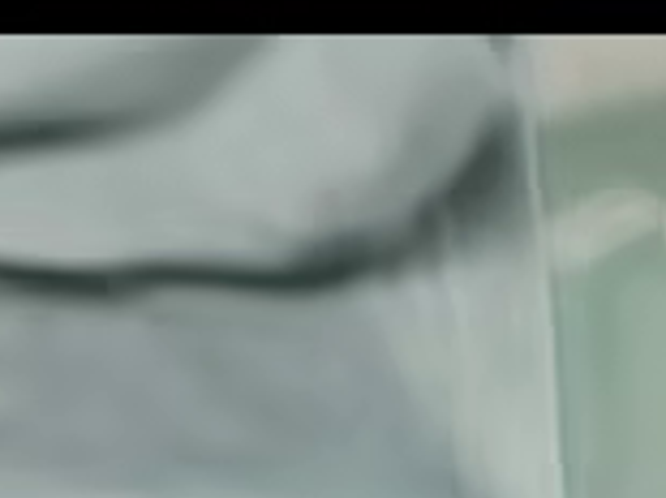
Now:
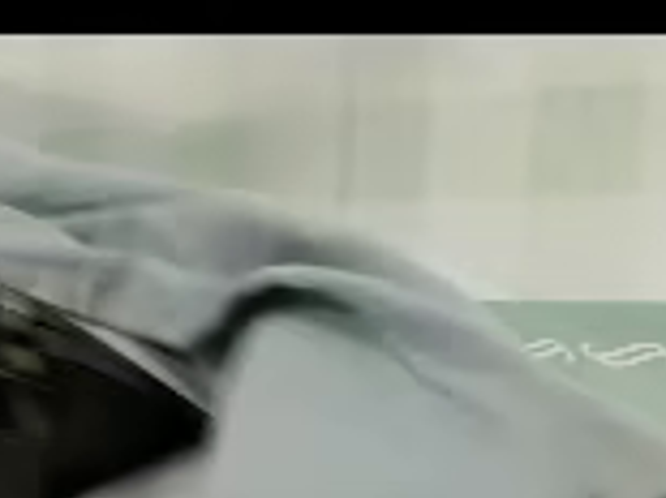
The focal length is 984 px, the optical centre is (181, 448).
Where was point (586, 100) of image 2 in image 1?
out of view
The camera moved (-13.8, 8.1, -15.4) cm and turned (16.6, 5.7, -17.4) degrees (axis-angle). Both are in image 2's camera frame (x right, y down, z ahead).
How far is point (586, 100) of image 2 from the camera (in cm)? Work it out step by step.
Same point in image 1: out of view, so can't triangulate
Depth ~ 37.9 cm
